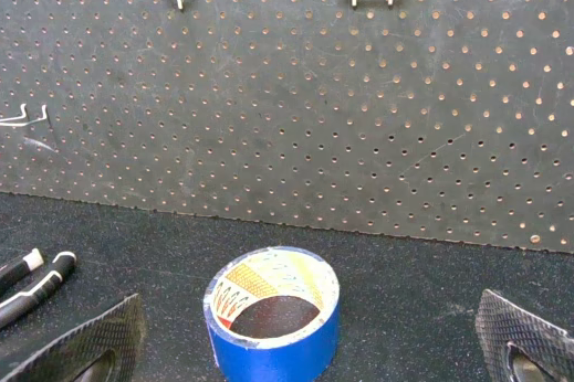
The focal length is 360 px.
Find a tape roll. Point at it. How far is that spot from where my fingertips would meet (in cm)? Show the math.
Where the fingertips would meet: pixel (314, 294), depth ≈ 9.8 cm
Tape roll: pixel (272, 294), depth ≈ 29.4 cm
Forward = object depth - fingertip depth = 29.4 - 9.8 = 19.6 cm
Right of the fingertips ≈ -3.4 cm
Down from the fingertips ≈ 5.8 cm
Distance = √(forward² + right² + down²) = √(19.6² + (-3.4)² + 5.8²) = 20.7 cm
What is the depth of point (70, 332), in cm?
7.2
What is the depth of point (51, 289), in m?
0.30
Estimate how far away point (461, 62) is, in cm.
29.7
